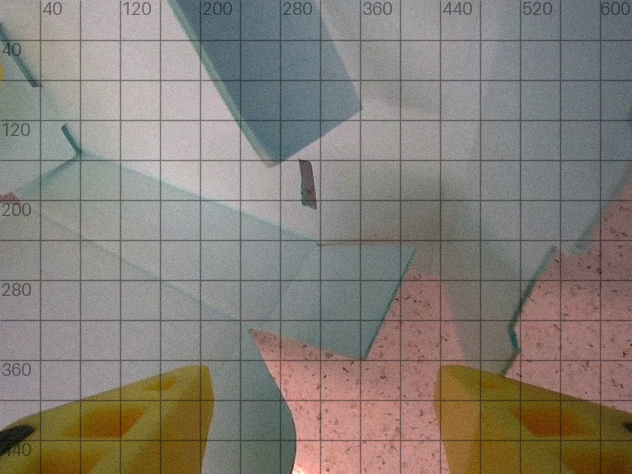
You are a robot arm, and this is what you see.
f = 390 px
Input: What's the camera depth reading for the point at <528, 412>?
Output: Roughly 70 mm
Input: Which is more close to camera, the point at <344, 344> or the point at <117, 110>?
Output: The point at <344, 344>
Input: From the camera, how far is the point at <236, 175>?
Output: Roughly 152 mm
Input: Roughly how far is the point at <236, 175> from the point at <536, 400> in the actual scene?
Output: Roughly 122 mm
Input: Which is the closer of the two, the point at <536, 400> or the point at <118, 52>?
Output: The point at <536, 400>
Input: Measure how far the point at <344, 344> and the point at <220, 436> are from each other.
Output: Roughly 44 mm
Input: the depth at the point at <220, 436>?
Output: Roughly 110 mm
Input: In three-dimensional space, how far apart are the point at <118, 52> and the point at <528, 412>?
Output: Roughly 160 mm
